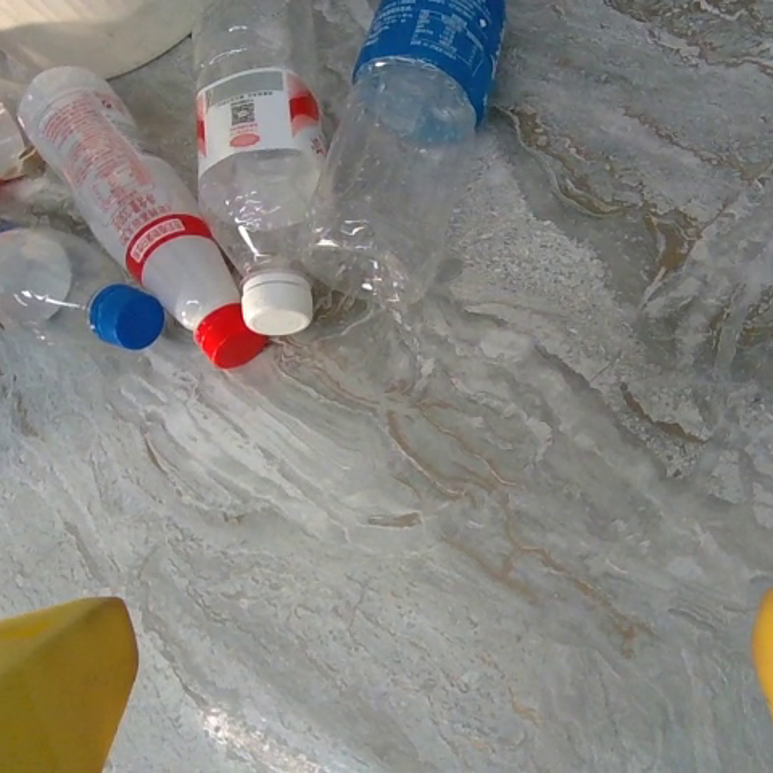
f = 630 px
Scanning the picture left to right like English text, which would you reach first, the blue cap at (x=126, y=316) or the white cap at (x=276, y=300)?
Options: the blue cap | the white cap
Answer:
the blue cap
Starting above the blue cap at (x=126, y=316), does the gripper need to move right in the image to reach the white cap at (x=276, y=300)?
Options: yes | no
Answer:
yes
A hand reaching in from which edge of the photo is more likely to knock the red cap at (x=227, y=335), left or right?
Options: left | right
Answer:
left
